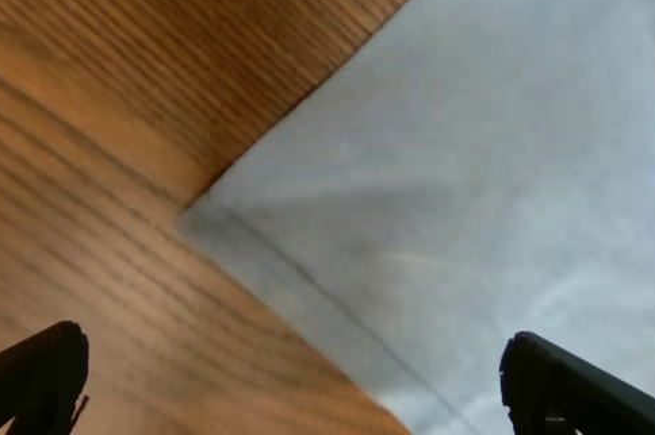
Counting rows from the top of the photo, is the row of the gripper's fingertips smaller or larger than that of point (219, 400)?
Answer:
Smaller.
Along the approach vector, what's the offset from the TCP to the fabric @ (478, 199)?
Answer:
Approximately 5.2 cm.
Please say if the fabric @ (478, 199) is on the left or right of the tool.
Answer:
Right.
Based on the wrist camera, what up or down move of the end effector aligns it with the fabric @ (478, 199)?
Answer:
Up 1.0 cm.
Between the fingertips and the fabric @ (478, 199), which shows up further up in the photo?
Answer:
The fabric @ (478, 199).
